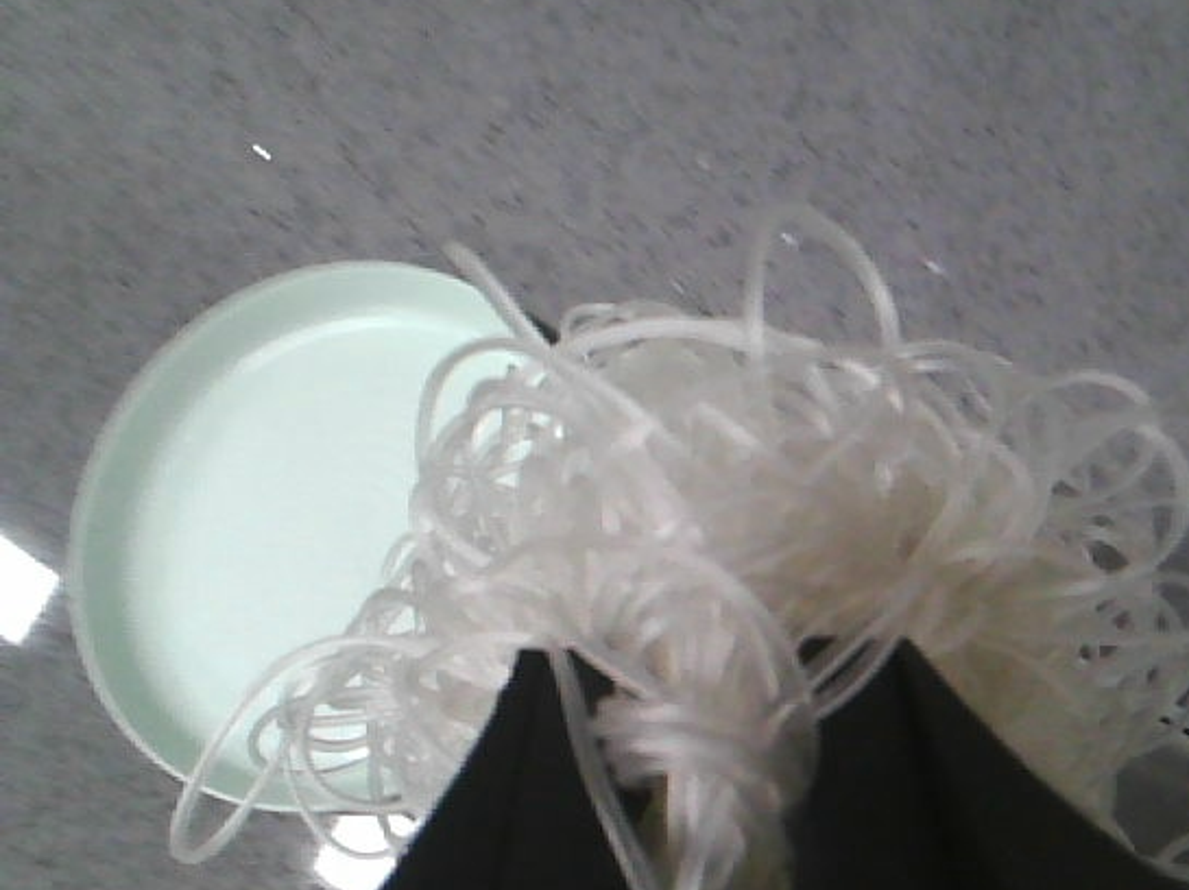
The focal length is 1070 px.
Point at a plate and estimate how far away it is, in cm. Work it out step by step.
Position in the image: (241, 513)
Edges: (122, 728), (371, 262)
Span in pixels = sqrt((371 - 122)**2 + (728 - 262)**2) = 528 px
Physical span ~ 17.3 cm
Distance from the camera = focal length * physical span / span in pixels = 1070 * 17.3 / 528 = 35.1 cm
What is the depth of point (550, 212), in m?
0.409
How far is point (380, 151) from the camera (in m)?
0.430
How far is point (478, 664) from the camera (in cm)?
13.2
